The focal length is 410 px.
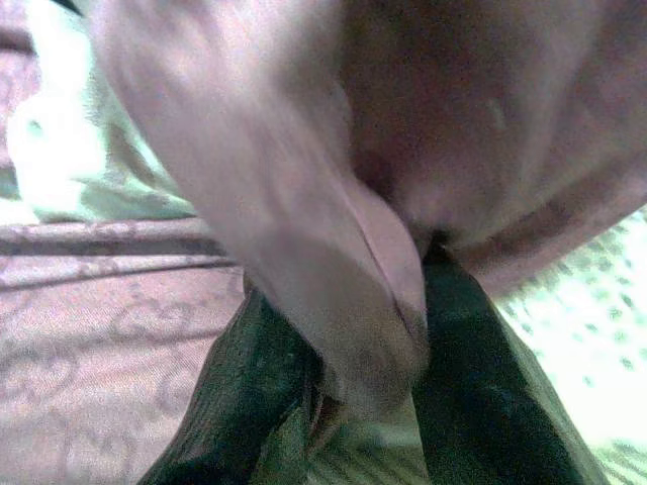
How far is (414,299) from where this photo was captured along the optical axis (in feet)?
0.210

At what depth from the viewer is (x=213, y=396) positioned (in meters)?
0.059

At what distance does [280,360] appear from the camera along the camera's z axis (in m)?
0.061

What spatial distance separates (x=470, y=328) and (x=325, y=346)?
0.87 inches

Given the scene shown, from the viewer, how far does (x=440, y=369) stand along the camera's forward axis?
6.0 centimetres

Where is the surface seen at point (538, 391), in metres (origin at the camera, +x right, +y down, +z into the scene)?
(0.032, 0.023, 0.062)

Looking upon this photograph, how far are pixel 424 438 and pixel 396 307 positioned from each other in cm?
2.2

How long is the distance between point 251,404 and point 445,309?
0.032 m

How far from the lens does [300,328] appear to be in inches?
2.51

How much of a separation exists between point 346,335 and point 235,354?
0.017m

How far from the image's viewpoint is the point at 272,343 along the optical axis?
62 mm

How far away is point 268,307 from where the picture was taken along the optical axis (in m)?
0.064

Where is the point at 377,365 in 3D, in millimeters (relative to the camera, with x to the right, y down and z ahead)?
(8, 20, 64)

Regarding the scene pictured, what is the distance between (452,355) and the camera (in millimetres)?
60

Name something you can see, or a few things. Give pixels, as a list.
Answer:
- blanket (355,273)
